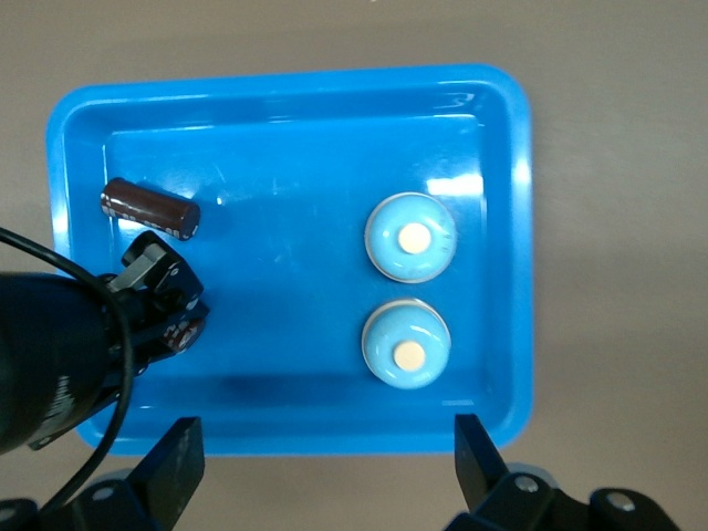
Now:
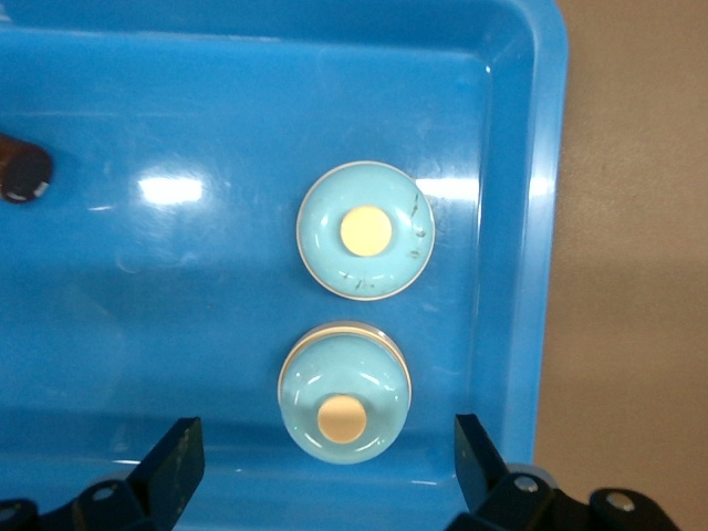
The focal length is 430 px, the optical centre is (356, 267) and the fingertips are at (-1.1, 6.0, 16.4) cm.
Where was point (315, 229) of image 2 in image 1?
[380, 240]
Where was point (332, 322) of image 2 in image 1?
[393, 299]
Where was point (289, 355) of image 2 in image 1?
[367, 323]
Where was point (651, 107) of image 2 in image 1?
[590, 136]
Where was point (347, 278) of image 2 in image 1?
[405, 269]
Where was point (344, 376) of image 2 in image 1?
[407, 330]
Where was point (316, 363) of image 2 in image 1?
[389, 324]
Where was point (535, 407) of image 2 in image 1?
[532, 353]
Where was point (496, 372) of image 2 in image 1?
[504, 323]
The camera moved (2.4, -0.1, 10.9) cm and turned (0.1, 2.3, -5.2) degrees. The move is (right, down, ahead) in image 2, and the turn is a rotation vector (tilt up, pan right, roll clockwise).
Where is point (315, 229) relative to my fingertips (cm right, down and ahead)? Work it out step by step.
Match in image 1: (380, 240)
Lens distortion: small
Without the rotation = (380, 240) rotated by (-0.1, -2.3, 5.2) degrees = (365, 242)
Disparity in x = 365 - 315 = 50 px
Pixels from centre = 365 - 356 = 9 px
Depth = (focal length * move right - pixels from centre * move ahead) / disparity = (430 * 2.4 - 9 * 10.9) / 50 = (1032 - 98.1) / 50 = 933.9 / 50 = 18.7 cm
Right of the camera = (x - centre x) * depth / focal length = (315 - 356) * 18.7 / 430 = -1.8 cm
Down from the camera = (y - centre y) * depth / focal length = (229 - 267) * 18.7 / 430 = -1.7 cm
Offset = (right, down, depth) - fingertips = (-1.8, -1.7, 18.7) - (-1.1, 6.0, 16.4) = (-0.7, -7.7, 2.3) cm
Would closing now pinch that exact spot? no
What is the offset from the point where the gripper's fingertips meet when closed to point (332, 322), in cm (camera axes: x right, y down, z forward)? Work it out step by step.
Match in image 1: (393, 299)
Lens distortion: small
Without the rotation = (393, 299) rotated by (-0.1, -2.3, 5.2) degrees = (373, 302)
Disparity in x = 373 - 332 = 41 px
Pixels from centre = 373 - 356 = 17 px
Depth = (focal length * move right - pixels from centre * move ahead) / disparity = (430 * 2.4 - 17 * 10.9) / 41 = (1032 - 185.3) / 41 = 846.7 / 41 = 20.7 cm
Right of the camera = (x - centre x) * depth / focal length = (332 - 356) * 20.7 / 430 = -1.2 cm
Down from the camera = (y - centre y) * depth / focal length = (322 - 267) * 20.7 / 430 = 2.6 cm
Offset = (right, down, depth) - fingertips = (-1.2, 2.6, 20.7) - (-1.1, 6.0, 16.4) = (-0.1, -3.4, 4.3) cm
Would closing now pinch that exact spot? no
